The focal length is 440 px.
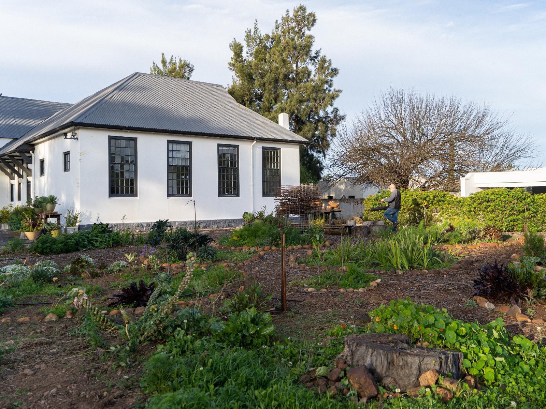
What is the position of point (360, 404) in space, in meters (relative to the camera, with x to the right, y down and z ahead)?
(0.54, 1.24, 2.71)

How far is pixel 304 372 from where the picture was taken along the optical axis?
3105mm

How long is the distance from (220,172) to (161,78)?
18.7 feet

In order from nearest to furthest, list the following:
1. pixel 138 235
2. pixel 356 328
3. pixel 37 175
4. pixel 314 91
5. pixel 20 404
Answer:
1. pixel 20 404
2. pixel 356 328
3. pixel 138 235
4. pixel 37 175
5. pixel 314 91

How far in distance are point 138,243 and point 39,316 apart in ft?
19.9

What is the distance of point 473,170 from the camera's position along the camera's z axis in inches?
894

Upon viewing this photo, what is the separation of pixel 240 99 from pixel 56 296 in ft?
88.9

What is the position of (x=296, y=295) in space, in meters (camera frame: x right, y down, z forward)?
(0.29, 1.12, 5.36)

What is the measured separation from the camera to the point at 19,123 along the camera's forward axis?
2503 centimetres

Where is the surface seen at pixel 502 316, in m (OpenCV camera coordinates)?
(2.33, 1.15, 4.46)

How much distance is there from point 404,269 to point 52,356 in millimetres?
5008

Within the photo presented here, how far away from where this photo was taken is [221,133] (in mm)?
17438

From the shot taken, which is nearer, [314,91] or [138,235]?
[138,235]

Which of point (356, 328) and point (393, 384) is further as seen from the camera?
point (356, 328)

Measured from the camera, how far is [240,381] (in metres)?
2.78

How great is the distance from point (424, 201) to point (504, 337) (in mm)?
11397

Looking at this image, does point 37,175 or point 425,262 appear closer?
point 425,262

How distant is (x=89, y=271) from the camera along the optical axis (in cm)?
679

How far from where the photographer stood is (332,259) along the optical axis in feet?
23.5

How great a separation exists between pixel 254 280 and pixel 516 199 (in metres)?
10.9

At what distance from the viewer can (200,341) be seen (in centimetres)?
334

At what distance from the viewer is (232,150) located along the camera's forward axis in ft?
59.8

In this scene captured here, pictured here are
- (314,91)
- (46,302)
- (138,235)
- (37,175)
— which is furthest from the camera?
(314,91)
